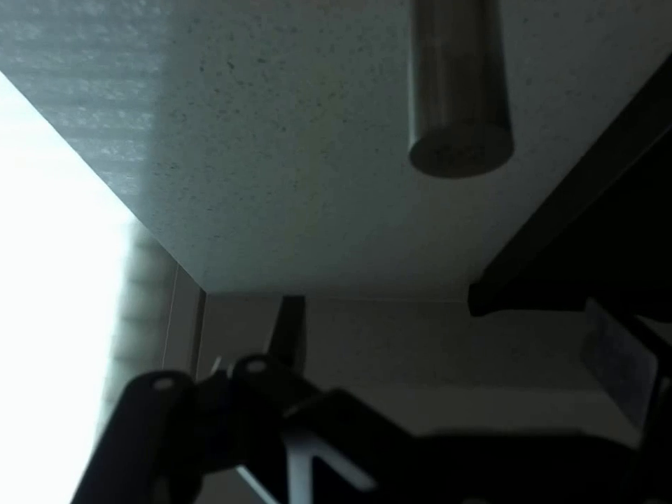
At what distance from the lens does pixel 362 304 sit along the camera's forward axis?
2.035 ft

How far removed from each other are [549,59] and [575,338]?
45.7 centimetres

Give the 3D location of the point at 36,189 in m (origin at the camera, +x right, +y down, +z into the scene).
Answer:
(-0.442, -0.092, 0.764)

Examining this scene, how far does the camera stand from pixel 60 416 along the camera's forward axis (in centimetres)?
67.0

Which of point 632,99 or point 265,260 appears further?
point 265,260

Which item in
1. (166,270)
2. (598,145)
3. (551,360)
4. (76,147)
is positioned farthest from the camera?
(166,270)

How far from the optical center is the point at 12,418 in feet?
2.20

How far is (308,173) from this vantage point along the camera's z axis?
33.3cm

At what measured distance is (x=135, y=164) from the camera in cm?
33.1

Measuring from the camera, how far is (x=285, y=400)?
99mm

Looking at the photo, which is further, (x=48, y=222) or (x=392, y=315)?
(x=48, y=222)

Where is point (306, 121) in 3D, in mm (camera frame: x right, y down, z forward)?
(-16, -71, 279)

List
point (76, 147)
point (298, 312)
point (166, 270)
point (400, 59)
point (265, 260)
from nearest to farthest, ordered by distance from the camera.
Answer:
point (298, 312) < point (400, 59) < point (76, 147) < point (265, 260) < point (166, 270)

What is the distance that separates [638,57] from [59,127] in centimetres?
29.7

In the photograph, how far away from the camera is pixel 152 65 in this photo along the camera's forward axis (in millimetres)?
240

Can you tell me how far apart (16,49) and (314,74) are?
0.439ft

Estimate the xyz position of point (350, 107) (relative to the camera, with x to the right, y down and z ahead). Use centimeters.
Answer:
(0.8, -7.5, 26.5)

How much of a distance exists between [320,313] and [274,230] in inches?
8.39

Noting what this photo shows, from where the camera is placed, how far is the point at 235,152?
311mm

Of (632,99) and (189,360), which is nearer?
(632,99)

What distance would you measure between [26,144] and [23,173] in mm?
48

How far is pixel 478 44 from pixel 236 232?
0.31 m

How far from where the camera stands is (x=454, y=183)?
34.1 centimetres
